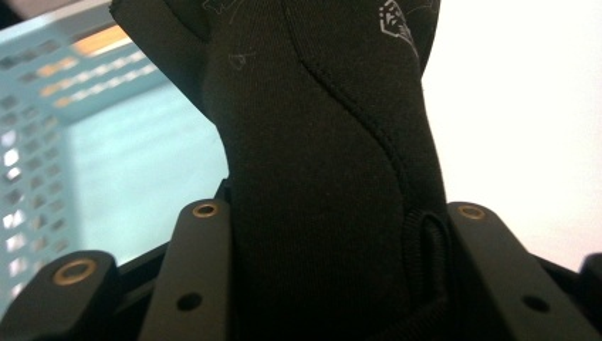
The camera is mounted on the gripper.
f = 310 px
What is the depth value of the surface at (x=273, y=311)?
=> About 6.8 centimeters
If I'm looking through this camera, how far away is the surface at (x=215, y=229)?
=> About 7.2 centimeters
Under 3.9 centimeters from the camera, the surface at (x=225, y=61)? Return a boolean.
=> False
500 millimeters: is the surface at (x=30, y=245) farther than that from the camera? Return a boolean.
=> False
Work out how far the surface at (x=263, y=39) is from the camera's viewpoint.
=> About 7.7 centimeters
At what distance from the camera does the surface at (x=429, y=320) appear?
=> About 6.5 centimeters
